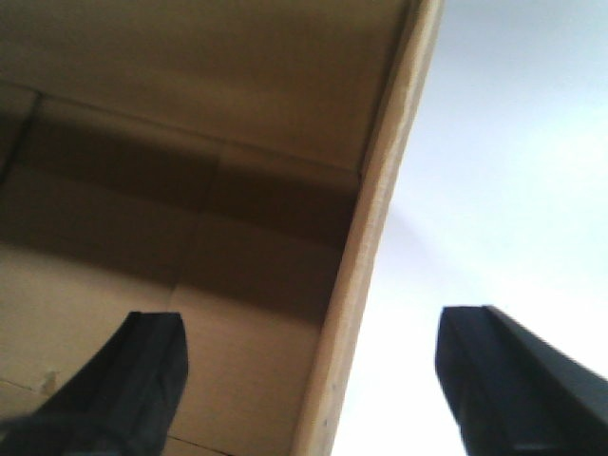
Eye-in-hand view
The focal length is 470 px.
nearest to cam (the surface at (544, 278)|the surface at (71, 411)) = The surface at (71, 411)
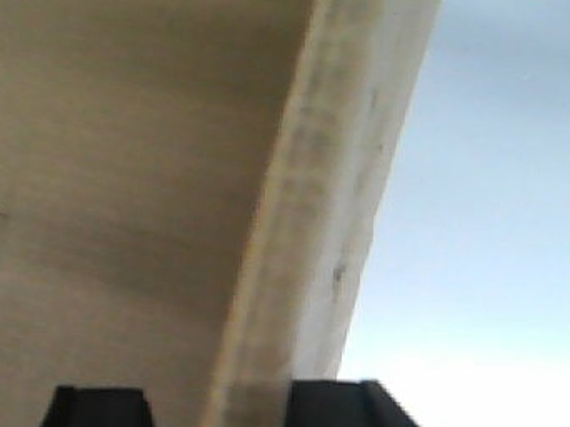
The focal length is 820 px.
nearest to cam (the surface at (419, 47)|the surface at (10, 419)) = The surface at (419, 47)
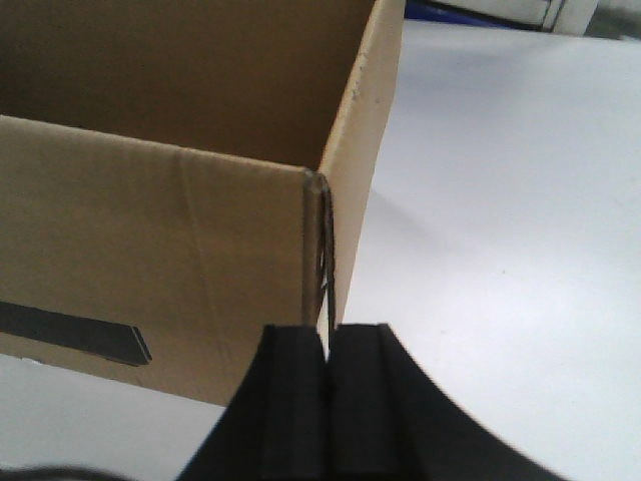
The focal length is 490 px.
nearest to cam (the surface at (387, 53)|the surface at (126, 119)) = The surface at (387, 53)
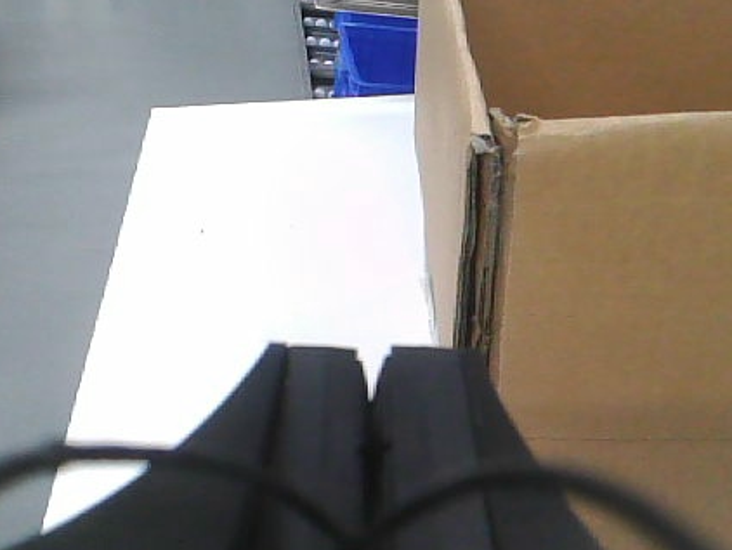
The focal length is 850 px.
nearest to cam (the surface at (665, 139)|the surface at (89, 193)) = The surface at (665, 139)
